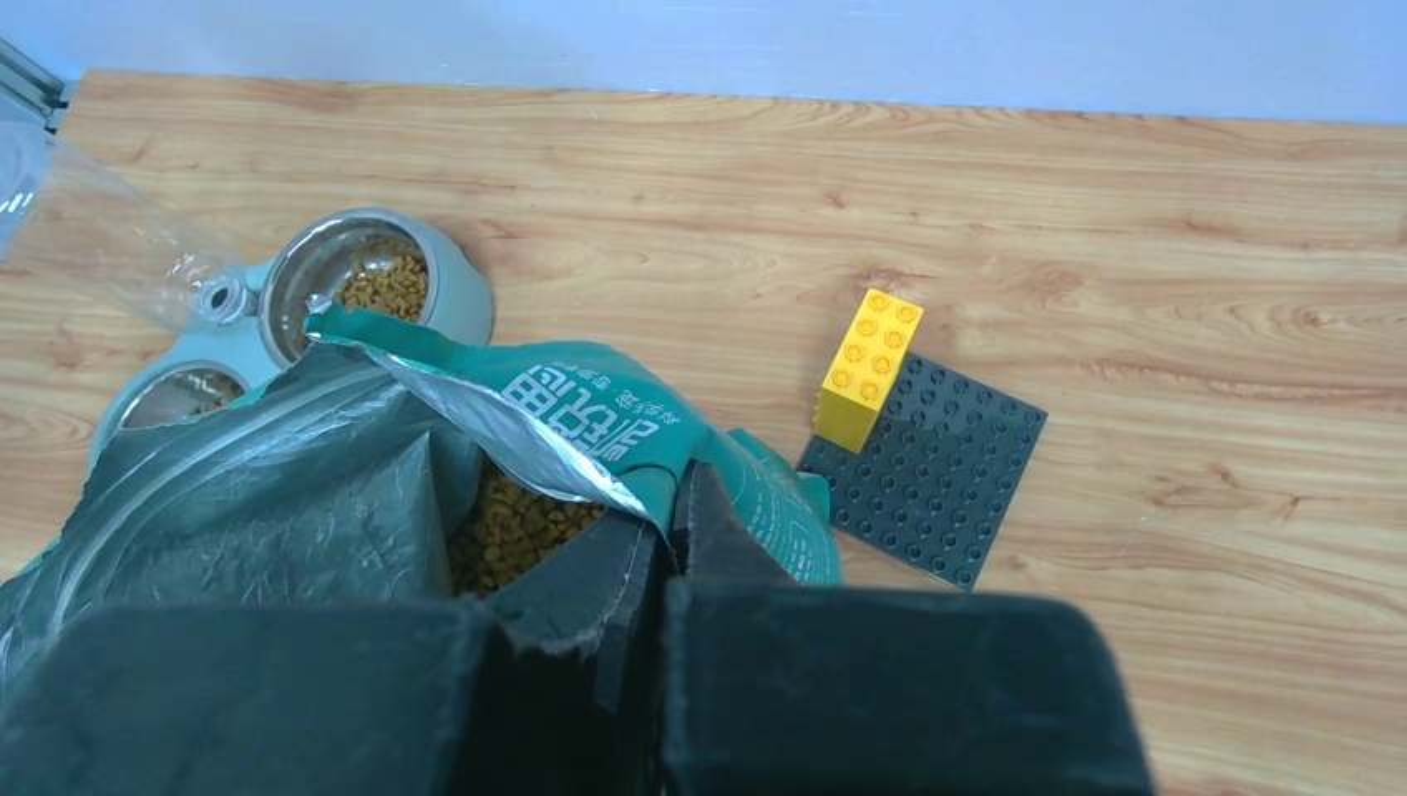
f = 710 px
> Of the two, the yellow block seen at (866, 364) and the black studded plate seen at (925, 488), which is closest to the camera?
yellow block
> Let me know the depth of the kibble seen at (384, 289). I need it in cm.
52.6
> Give the 3D distance separating the black studded plate seen at (925, 488) and the yellow block seen at (866, 364). I need it in cm.
12.0
> Jaw opening for the yellow block seen at (866, 364)? I need it in cm.
3.3
